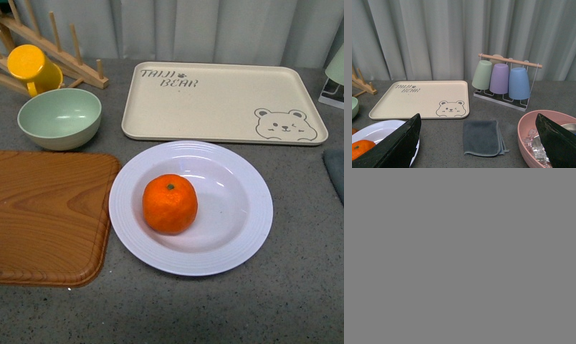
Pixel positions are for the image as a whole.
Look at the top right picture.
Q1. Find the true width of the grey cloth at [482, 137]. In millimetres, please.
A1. About 123 millimetres.

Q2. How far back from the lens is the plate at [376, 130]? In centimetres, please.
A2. About 43.4 centimetres.

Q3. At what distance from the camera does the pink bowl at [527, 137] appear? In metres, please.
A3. About 0.402 metres.

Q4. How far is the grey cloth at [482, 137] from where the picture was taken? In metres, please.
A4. About 0.432 metres.

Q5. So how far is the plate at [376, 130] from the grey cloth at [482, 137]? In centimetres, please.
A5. About 33.2 centimetres.

